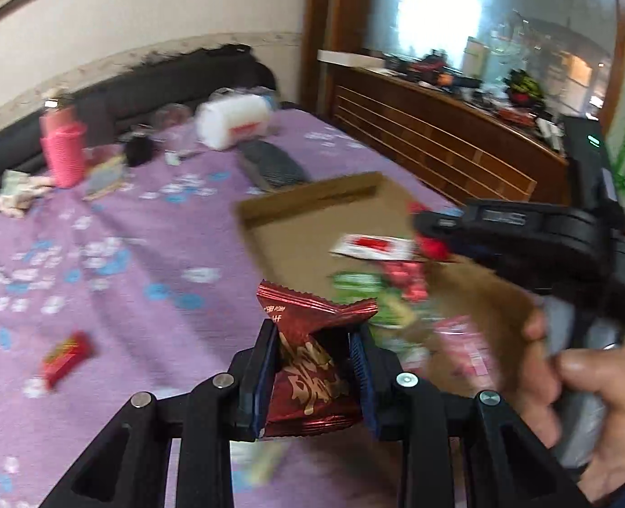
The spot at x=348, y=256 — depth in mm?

286

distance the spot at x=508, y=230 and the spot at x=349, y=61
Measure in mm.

1211

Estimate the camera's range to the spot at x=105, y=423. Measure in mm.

138

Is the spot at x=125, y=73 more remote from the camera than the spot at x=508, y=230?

Yes.

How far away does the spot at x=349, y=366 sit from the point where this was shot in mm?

101

